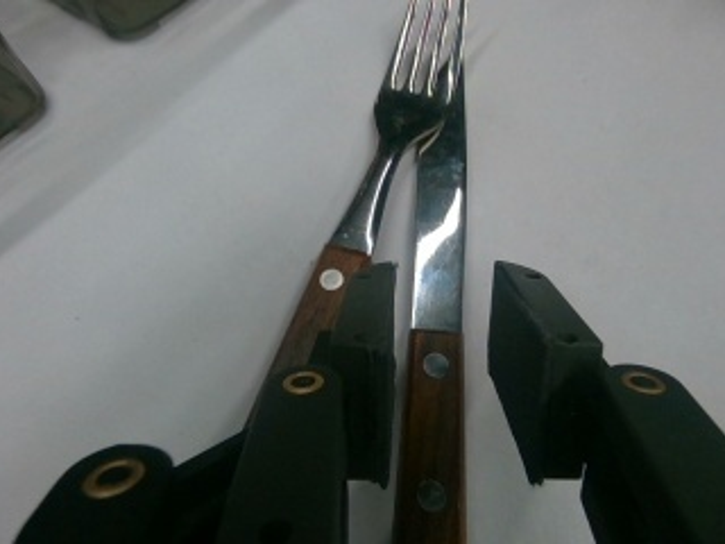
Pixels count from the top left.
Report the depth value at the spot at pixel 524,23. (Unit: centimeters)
Estimated at 17.8 centimeters.
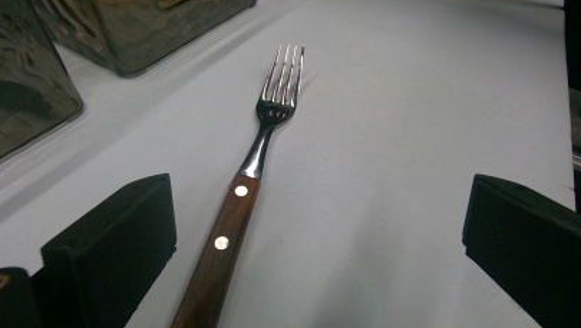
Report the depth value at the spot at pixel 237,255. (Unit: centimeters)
Estimated at 13.3 centimeters.
